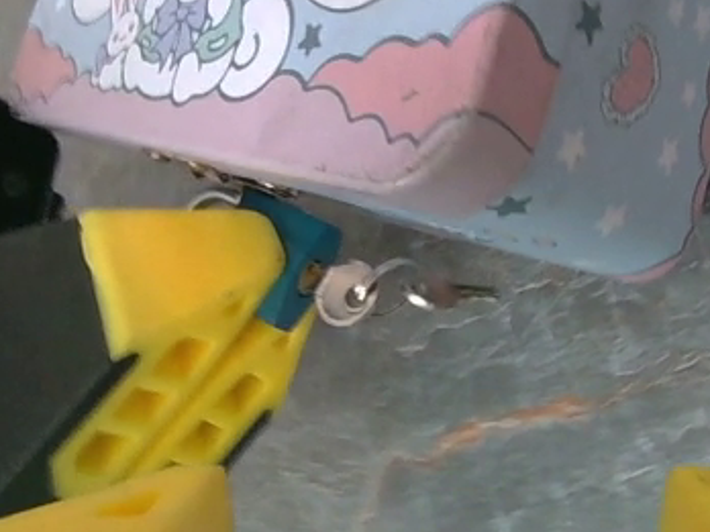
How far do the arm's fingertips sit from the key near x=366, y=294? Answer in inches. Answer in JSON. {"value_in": 2.9}
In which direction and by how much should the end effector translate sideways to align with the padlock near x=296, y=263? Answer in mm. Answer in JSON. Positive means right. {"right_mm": -31}
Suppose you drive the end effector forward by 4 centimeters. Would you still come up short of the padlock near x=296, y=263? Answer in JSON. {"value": true}
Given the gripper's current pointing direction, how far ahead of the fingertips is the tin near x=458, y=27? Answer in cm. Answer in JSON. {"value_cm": 3.9}
